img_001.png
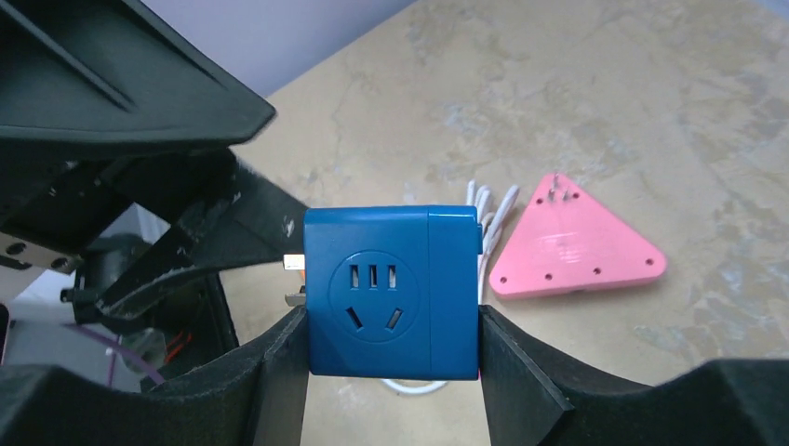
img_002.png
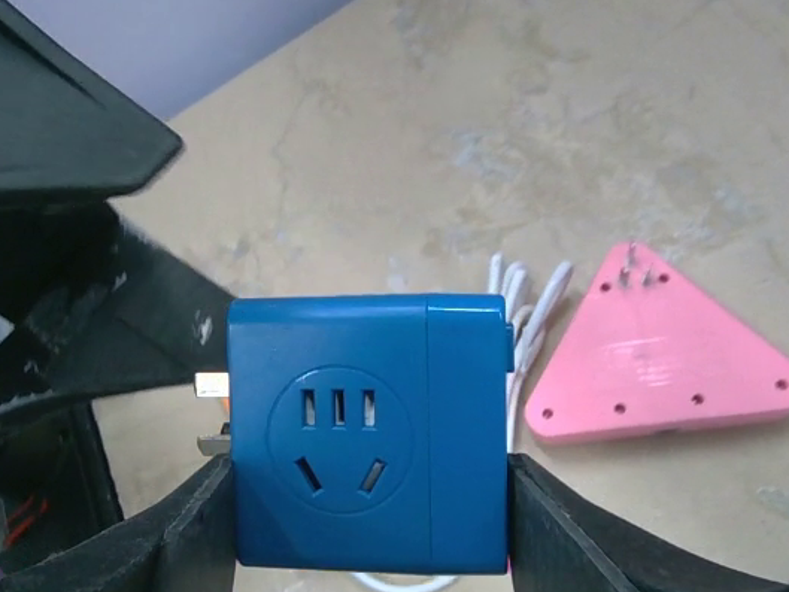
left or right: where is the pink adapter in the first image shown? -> right
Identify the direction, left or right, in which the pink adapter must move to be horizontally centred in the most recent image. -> left
